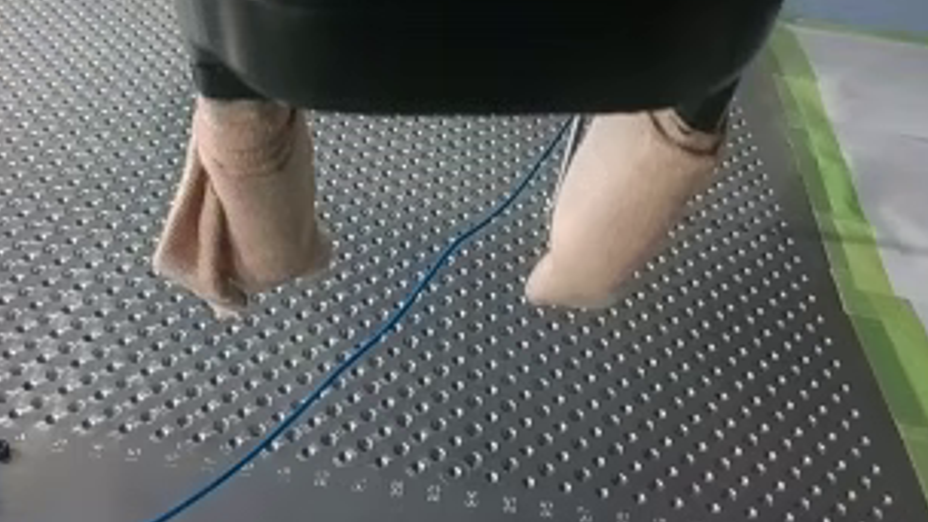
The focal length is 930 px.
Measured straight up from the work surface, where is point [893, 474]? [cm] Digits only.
0.0
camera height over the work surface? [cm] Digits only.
42.4
